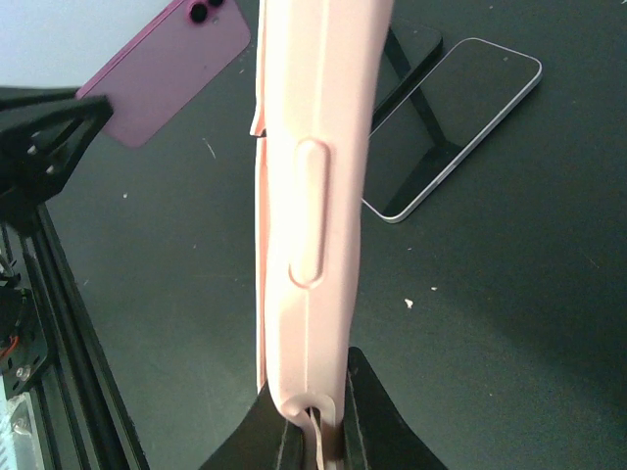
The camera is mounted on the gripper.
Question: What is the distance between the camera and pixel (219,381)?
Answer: 28.9 cm or so.

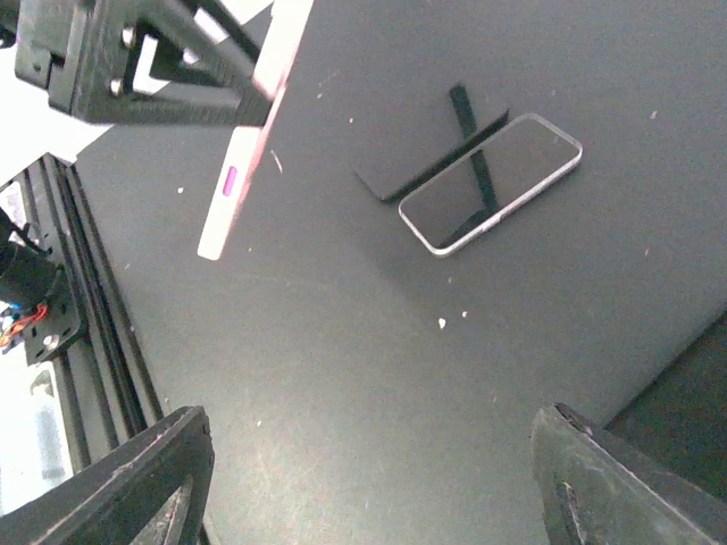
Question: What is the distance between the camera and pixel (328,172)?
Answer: 45.7 cm or so.

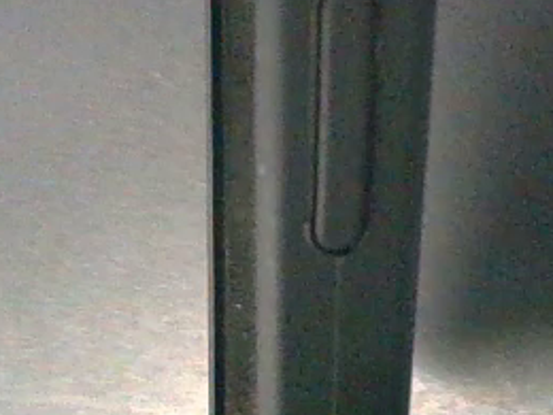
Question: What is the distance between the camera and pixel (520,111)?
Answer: 14.5 cm or so.

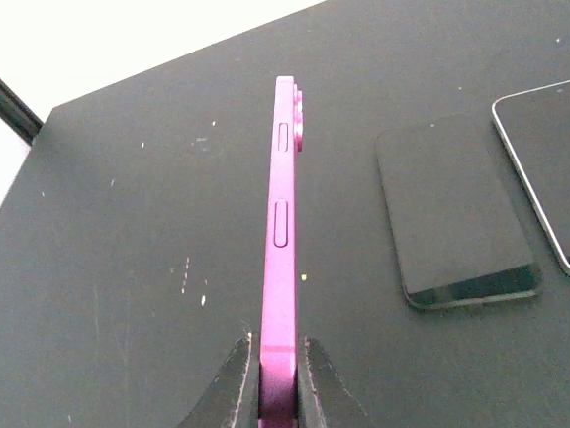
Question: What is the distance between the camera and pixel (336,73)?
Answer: 38.6 cm or so.

